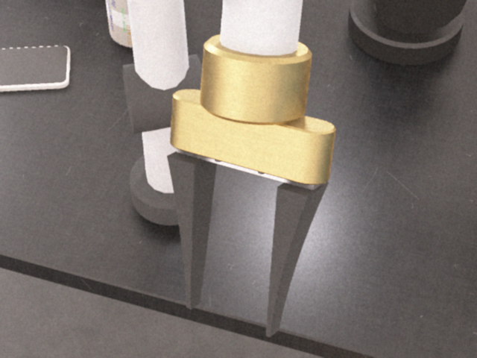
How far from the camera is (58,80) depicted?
4.020 ft

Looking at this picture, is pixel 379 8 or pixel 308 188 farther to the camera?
pixel 379 8

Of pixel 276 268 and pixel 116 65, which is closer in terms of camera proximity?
pixel 276 268

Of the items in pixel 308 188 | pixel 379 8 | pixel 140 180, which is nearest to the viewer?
pixel 308 188

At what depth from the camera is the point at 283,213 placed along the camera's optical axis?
27.36 inches

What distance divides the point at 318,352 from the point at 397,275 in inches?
4.55

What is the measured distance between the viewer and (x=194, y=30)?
1296 mm

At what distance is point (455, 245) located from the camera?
1.08 m

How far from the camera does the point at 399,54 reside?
48.79 inches

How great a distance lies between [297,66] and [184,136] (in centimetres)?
10.2

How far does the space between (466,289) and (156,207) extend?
32.7 centimetres

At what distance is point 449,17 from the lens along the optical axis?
1.21m

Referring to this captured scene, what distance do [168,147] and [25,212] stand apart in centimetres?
19.0

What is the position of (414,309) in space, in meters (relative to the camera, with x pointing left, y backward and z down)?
(-0.175, -1.026, 0.130)

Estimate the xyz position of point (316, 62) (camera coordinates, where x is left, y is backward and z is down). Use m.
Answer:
(-0.095, -1.258, -0.142)

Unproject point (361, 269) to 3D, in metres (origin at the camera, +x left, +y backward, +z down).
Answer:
(-0.126, -1.058, 0.093)

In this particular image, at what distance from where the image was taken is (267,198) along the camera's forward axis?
111.8 cm

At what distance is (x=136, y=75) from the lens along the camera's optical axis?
0.97m

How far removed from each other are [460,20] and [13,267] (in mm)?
605

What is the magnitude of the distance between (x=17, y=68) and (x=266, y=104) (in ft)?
2.11

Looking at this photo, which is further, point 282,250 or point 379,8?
point 379,8

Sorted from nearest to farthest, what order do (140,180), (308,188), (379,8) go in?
(308,188), (140,180), (379,8)

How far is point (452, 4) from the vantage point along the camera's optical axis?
1.20 meters
